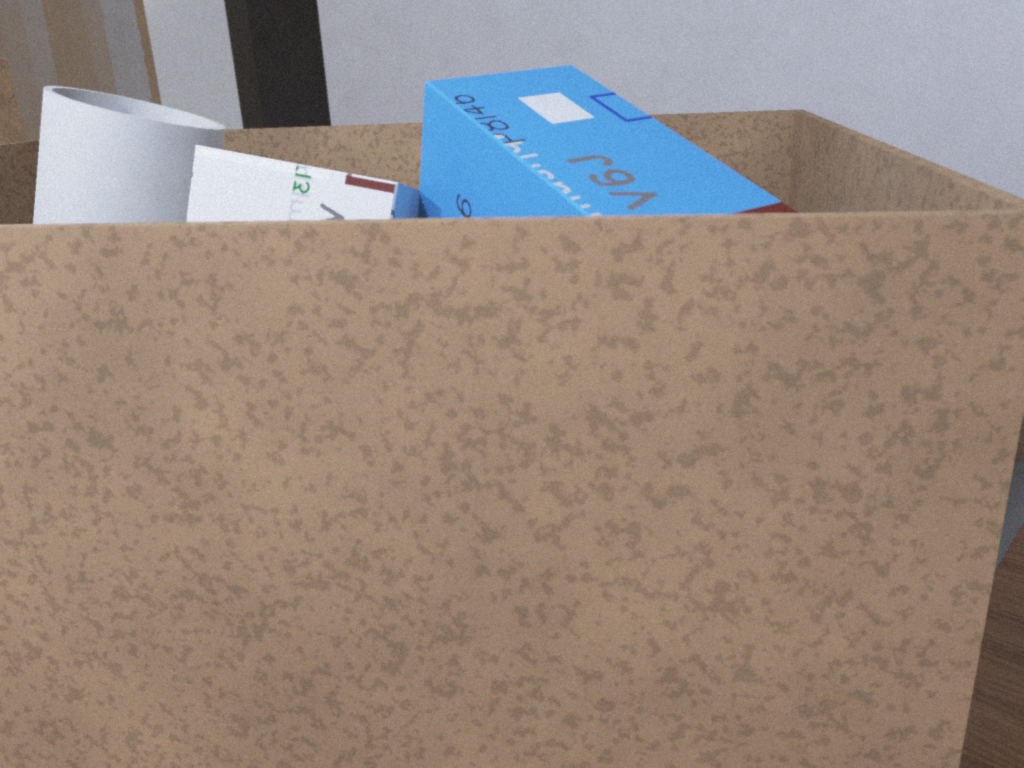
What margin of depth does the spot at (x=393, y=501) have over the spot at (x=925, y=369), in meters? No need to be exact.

approximately 0.03 meters

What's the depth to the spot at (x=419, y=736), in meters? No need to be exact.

approximately 0.21 meters

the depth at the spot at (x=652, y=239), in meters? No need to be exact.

approximately 0.15 meters

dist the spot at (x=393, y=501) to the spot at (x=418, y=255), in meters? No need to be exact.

approximately 0.05 meters

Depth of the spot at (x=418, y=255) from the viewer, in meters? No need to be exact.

approximately 0.16 meters

